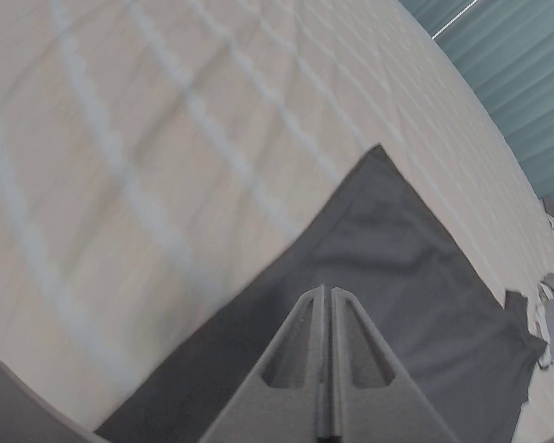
Q: Check which of pixel column 407, row 161 and pixel column 510, row 90 is farther from the camera.
A: Comparing how far pixel column 407, row 161 and pixel column 510, row 90 are from the camera, the farther is pixel column 510, row 90.
Q: How far does the camera sit from pixel column 321, row 53?
A: By my estimate, pixel column 321, row 53 is 28.5 centimeters from the camera.
Q: For this image, determine the depth of pixel column 395, row 343.
A: Pixel column 395, row 343 appears at a camera distance of 19.7 centimeters.
Q: closer to camera: pixel column 185, row 35 or pixel column 357, row 84?
A: Pixel column 185, row 35 and pixel column 357, row 84 differ in depth, and the closer of them is pixel column 185, row 35.
